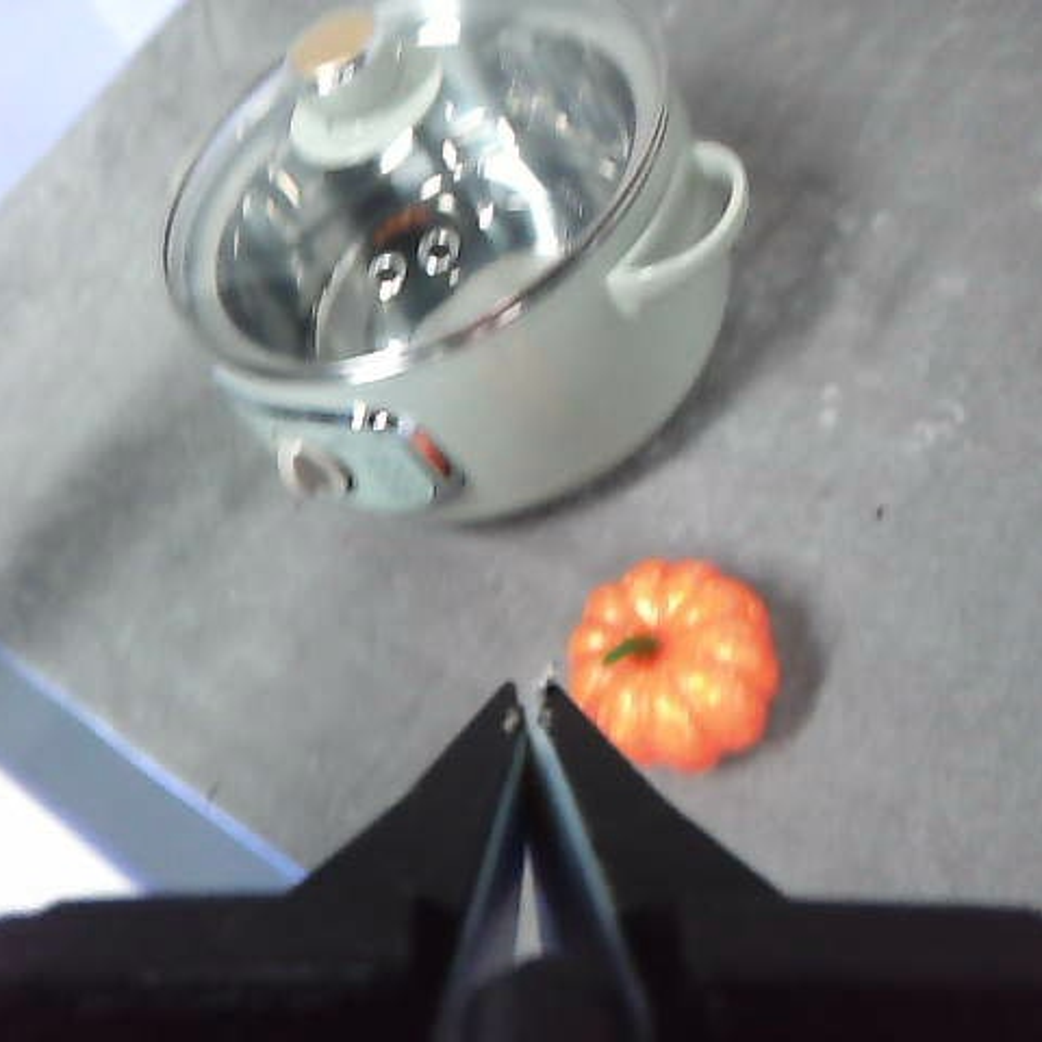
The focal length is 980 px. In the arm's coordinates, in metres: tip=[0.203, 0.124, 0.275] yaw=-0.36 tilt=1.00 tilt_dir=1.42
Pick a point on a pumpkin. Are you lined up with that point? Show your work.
Pumpkin: at (676, 661)
Where the gripper would land if lowered vertically: (754, 999)
Gap right in the image ≈ -0.009 m
Gap up in the image ≈ 0.106 m
Image right, in the arm's axes = (cos(yaw), sin(yaw)) = (cos(-0.36), sin(-0.36)) = (0.936, -0.352)
Image up, in the arm's axes = (-sin(yaw), cos(yaw)) = (0.352, 0.936)
Move = gap right · image right + gap up · image up = -0.009 · (0.936, -0.352) + 0.106 · (0.352, 0.936) = (0.029, 0.102) m
Goal = tip + move = (0.203, 0.124) + (0.029, 0.102) = (0.232, 0.226) m
Length of the move = √(0.029² + 0.102²) = 0.106 m
Lined up (within 0.02 m)? 0.106 ≥ 0.02, so no
